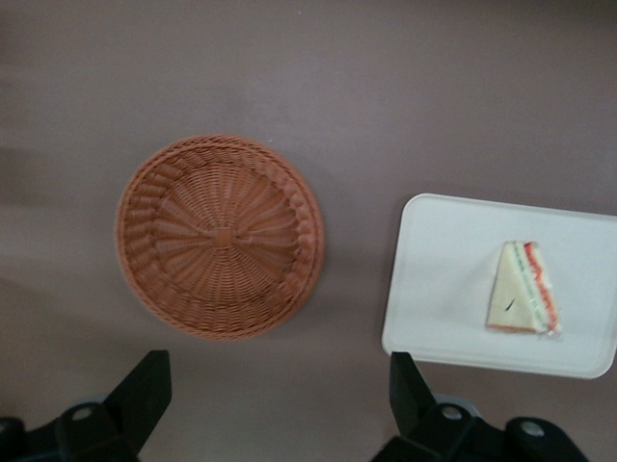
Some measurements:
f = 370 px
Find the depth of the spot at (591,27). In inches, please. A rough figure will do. Around 21in.
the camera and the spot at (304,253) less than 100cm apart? Yep.
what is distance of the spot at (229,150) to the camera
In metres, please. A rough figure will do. Around 0.51m.
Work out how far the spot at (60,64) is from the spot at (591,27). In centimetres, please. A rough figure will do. Around 76cm.
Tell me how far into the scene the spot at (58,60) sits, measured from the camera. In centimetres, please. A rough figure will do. Around 53cm.
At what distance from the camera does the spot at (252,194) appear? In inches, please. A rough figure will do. Around 22in.
